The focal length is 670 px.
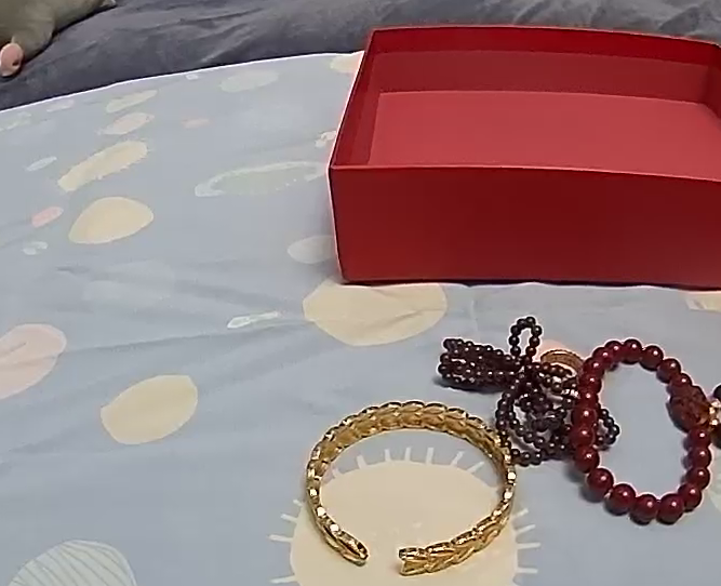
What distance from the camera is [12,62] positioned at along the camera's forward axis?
951 millimetres

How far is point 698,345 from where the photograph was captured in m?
0.220

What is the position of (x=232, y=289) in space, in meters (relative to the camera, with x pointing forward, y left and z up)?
(0.270, 0.052, 0.002)

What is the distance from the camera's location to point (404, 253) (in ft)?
0.829

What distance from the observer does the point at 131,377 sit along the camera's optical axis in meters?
0.231

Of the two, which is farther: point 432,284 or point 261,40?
point 261,40

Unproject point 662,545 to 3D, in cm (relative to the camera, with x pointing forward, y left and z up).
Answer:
(15.7, -8.2, -6.5)

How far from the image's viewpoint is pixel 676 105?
0.418m

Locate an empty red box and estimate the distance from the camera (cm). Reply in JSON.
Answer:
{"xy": [614, 238], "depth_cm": 23.9}

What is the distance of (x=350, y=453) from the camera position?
194 mm

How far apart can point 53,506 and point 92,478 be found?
0.052ft

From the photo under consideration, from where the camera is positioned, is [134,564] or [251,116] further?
[251,116]

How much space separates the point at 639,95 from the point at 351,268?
29.2 centimetres

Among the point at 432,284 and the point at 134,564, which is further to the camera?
the point at 432,284

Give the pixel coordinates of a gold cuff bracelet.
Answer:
(355, 535)

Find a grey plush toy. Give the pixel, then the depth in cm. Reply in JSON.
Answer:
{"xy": [19, 5], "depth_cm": 96.6}

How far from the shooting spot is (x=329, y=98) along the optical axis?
1.490 ft

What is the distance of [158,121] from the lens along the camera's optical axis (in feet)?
1.517

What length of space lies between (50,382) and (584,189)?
0.210 meters

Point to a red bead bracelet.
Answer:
(592,416)

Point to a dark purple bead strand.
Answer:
(517, 389)

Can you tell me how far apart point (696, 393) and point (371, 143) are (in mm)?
234
